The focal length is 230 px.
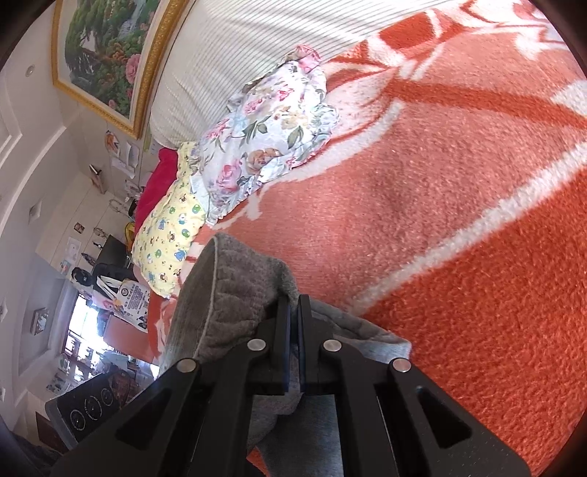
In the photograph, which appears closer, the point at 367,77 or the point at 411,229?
the point at 411,229

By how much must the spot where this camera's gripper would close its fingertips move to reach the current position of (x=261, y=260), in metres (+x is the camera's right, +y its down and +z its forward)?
(-0.019, -0.026, 0.008)

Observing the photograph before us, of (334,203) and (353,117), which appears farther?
(353,117)

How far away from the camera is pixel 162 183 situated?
0.758 m

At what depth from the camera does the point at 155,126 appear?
65.3 centimetres

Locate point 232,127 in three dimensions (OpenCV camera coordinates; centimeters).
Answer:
(-14.0, -27.6, 48.1)

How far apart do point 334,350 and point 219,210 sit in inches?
22.33

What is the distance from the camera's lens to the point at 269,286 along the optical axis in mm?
127

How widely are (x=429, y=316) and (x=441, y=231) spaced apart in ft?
0.210

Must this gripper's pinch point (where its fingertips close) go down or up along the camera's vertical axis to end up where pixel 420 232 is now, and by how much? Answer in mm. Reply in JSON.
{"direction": "up", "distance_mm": 44}

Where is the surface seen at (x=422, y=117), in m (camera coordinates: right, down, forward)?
(0.147, -0.141, 0.193)

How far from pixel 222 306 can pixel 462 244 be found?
0.512ft

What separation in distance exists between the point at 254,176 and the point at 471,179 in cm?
42.4

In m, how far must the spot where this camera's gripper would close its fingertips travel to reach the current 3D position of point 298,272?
0.140

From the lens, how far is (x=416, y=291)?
0.455ft

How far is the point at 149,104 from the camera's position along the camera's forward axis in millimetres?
857

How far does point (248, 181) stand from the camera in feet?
1.610

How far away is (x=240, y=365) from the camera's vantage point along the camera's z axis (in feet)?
0.221

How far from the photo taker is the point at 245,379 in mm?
61

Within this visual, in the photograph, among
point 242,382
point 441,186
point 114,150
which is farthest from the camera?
point 114,150

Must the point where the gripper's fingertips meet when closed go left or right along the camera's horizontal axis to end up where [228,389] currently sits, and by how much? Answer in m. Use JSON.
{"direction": "left", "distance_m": 0.020}

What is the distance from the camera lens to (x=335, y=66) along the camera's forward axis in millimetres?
351

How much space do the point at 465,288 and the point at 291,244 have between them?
220mm

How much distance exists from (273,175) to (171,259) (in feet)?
1.319

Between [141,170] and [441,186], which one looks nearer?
[441,186]

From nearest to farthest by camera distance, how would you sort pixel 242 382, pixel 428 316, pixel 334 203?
1. pixel 242 382
2. pixel 428 316
3. pixel 334 203

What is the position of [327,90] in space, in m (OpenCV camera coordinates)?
(0.077, -0.323, 0.396)
